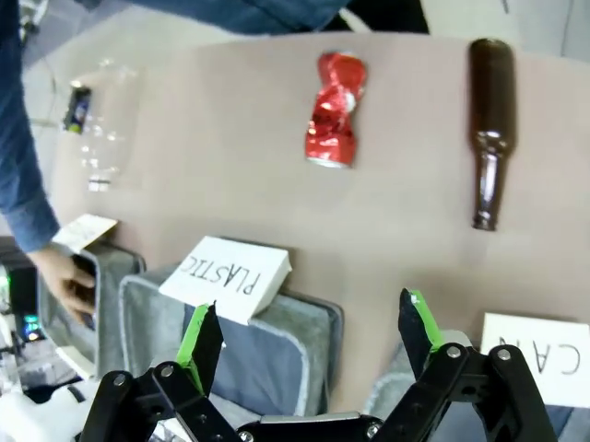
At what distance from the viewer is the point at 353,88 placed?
1.111 ft

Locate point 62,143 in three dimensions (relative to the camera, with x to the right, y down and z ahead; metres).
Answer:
(-0.573, -0.208, 0.670)

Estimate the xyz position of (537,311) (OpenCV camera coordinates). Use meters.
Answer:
(0.262, 0.091, 0.287)

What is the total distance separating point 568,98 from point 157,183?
0.586 metres

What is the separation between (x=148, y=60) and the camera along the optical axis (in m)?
0.527

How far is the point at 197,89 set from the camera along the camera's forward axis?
0.473 m

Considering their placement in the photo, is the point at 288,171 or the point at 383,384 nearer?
the point at 383,384

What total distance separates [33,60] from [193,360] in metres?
4.622

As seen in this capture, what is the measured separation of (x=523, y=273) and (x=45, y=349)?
9.558 feet

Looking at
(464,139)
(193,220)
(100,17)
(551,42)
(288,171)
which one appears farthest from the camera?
(100,17)

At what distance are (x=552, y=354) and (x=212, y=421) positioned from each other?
1.015 ft

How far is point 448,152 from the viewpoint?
329mm

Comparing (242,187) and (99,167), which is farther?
(99,167)

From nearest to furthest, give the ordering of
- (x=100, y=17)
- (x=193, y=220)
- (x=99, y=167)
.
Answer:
(x=193, y=220) → (x=99, y=167) → (x=100, y=17)

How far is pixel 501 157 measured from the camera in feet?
0.887

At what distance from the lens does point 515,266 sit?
30.0 centimetres

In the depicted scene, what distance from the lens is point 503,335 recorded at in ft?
0.869

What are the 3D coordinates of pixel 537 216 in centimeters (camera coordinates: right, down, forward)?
(25.5, -1.1, 28.8)

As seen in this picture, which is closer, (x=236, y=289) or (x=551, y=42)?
(x=236, y=289)

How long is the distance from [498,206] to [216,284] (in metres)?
0.305

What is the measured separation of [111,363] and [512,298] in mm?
576

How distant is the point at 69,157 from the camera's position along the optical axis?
65.0 centimetres

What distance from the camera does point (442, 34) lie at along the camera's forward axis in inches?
40.78
